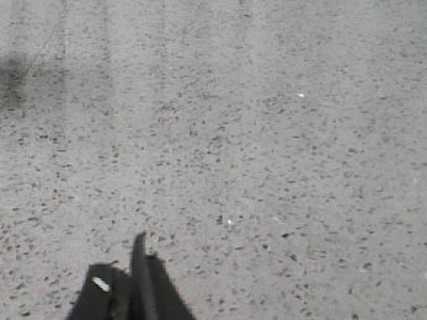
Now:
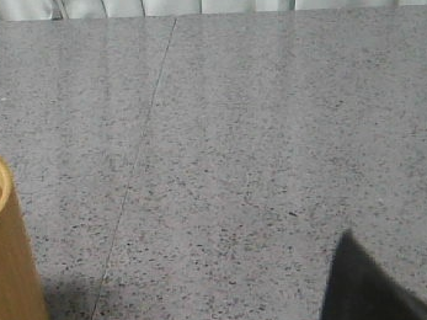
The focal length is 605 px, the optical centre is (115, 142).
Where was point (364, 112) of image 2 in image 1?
out of view
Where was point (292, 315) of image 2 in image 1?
[241, 76]
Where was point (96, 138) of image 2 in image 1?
out of view
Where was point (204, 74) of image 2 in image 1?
out of view
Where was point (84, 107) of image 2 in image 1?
out of view
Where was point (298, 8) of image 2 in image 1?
out of view
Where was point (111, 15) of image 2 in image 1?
out of view
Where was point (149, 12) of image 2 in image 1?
out of view
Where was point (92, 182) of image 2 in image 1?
out of view
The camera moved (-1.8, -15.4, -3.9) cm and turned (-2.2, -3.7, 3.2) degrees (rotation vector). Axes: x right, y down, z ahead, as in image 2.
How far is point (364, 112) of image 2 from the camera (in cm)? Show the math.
Same point in image 1: out of view, so can't triangulate
Depth ~ 52.1 cm
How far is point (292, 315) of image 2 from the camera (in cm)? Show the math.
Same point in image 1: (241, 76)
Lens distortion: small
Corrected for the turn = (241, 76) rotated by (2.2, 3.7, -3.2) degrees = (278, 43)
Shift in y = 43 - 315 = -272 px
Pixels from centre = 43 - 142 = -99 px
Depth = (focal length * move down - pixels from centre * move ahead) / shift = (605 * (-15.4) - (-99) * (-3.9)) / (-272) = (-9317 - 386.1) / (-272) = -9703.1 / (-272) = 35.7 cm
